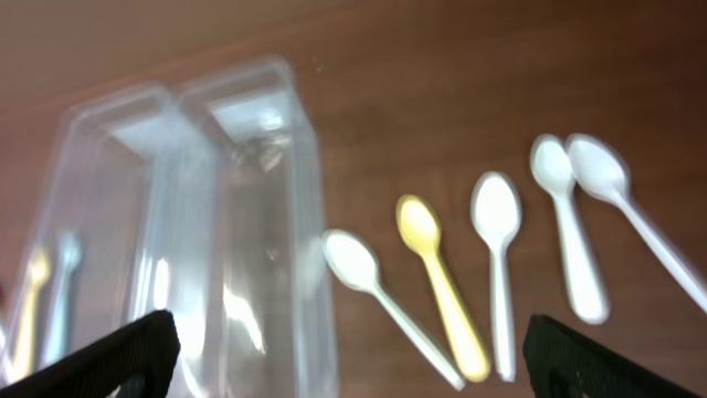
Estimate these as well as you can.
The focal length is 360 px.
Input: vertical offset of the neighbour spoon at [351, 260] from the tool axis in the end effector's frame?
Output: down: 0.126 m
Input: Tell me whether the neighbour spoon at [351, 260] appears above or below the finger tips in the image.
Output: above
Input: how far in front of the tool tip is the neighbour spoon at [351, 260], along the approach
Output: 0.216 m
